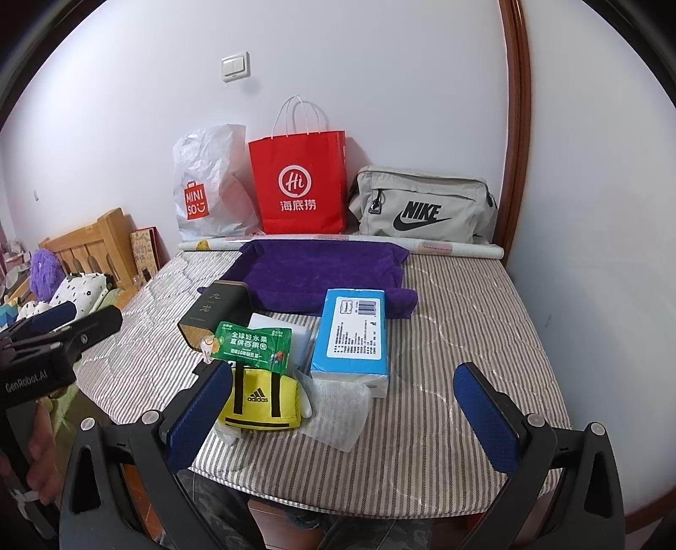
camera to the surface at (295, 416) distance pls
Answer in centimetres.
Approximately 27.5 centimetres
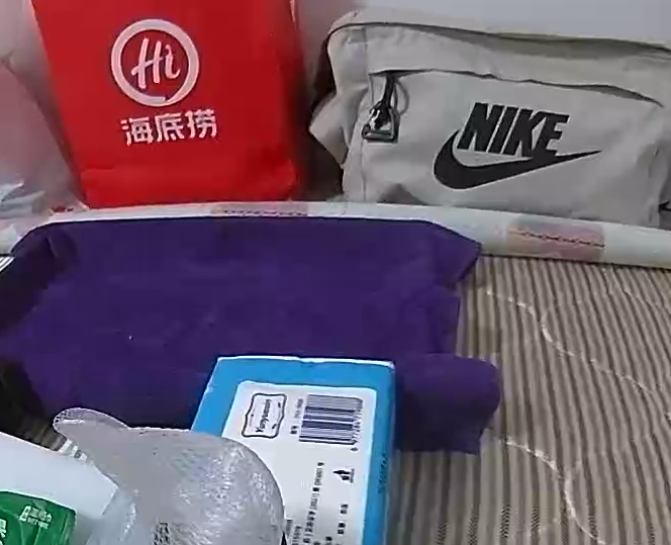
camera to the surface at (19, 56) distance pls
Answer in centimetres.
Approximately 56.4 centimetres
